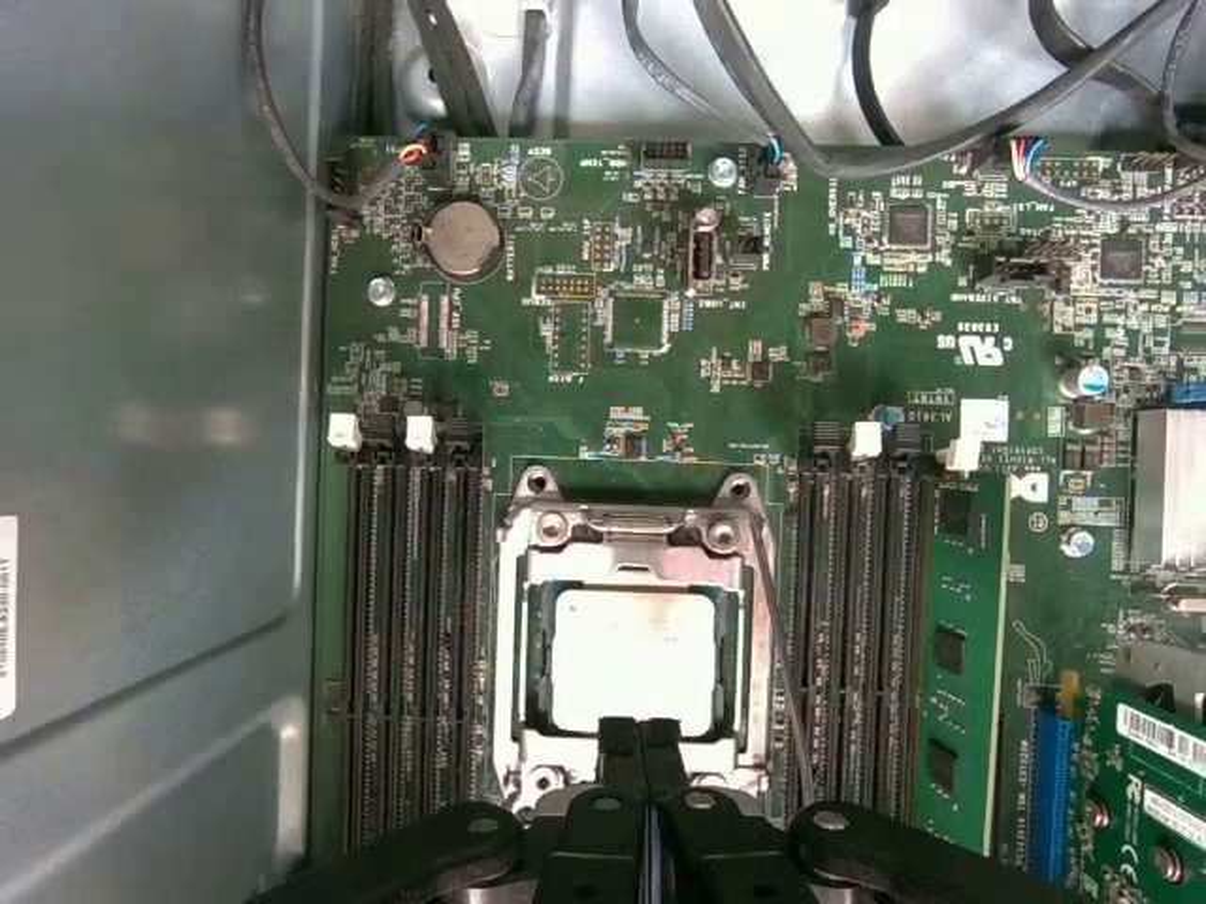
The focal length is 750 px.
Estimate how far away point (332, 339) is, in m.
0.212
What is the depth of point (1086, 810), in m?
0.184
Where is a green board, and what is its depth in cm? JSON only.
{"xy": [647, 385], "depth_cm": 20.8}
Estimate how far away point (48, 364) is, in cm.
11.6
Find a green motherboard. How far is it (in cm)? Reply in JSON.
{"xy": [918, 358], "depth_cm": 20.5}
